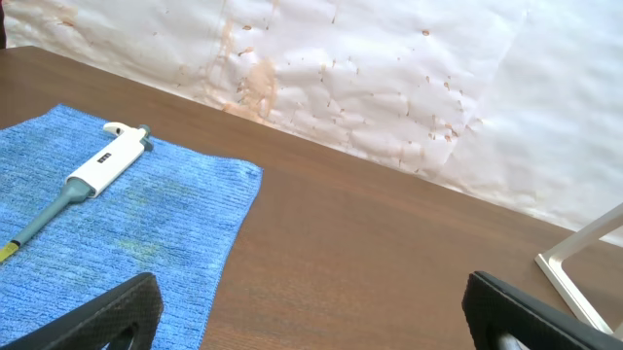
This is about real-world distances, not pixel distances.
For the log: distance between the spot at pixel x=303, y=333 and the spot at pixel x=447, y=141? approx 47.7 cm
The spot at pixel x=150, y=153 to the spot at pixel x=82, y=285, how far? Just about 20.9 cm.
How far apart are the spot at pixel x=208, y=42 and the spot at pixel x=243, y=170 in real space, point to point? I get 27.4 cm.
